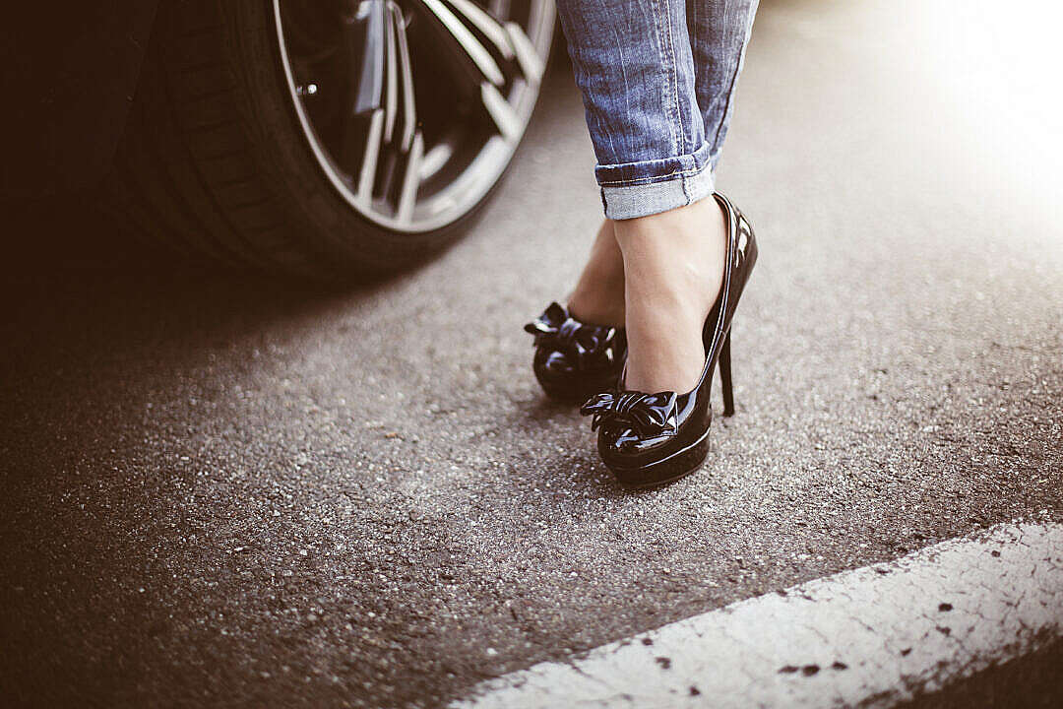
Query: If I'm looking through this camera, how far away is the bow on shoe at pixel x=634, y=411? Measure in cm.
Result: 88.2
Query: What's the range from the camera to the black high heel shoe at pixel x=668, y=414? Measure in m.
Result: 0.879
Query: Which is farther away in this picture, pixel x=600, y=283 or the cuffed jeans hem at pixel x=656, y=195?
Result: pixel x=600, y=283
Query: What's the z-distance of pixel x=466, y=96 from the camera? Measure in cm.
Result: 124.1
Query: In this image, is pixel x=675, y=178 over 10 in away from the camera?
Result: yes
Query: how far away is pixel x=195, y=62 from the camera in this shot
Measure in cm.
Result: 91.0
